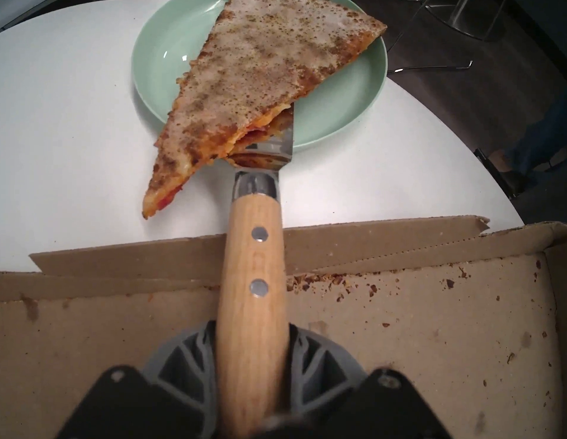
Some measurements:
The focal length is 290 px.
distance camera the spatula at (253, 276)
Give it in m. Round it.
roughly 0.11m
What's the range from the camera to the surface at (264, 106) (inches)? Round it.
roughly 6in
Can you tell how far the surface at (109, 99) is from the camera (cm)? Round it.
roughly 20cm
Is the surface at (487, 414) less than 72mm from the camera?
no
